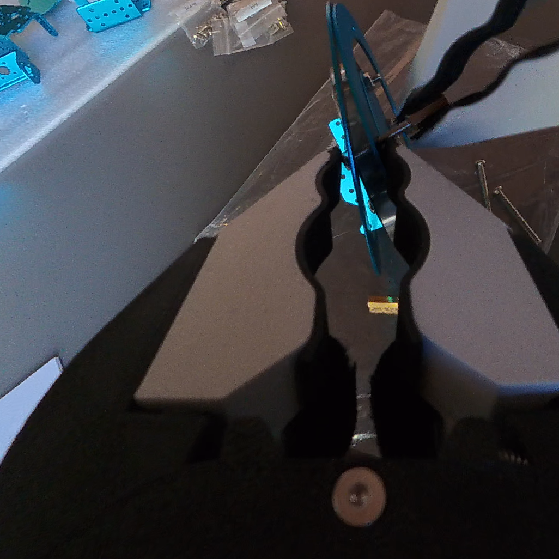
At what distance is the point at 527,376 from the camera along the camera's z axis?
65mm

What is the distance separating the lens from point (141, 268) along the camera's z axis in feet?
0.921

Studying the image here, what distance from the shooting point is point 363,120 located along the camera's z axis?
13.2 cm

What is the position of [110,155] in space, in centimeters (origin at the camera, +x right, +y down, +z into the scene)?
(-11.4, -9.0, 32.4)

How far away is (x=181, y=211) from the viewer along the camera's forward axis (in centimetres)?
28.6

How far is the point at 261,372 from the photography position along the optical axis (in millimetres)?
73

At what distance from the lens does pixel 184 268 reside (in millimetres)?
93

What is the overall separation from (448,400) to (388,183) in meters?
0.076

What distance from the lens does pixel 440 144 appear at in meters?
0.136

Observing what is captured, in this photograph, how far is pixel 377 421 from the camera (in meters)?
0.206

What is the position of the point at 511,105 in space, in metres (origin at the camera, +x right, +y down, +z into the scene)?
(0.066, -0.049, 0.109)

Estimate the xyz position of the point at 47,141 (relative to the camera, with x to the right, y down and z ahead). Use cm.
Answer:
(-16.7, -10.6, 35.0)

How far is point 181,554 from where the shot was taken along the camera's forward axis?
0.055 meters

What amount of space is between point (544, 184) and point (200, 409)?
0.216 metres

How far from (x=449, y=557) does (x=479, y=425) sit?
0.056 feet
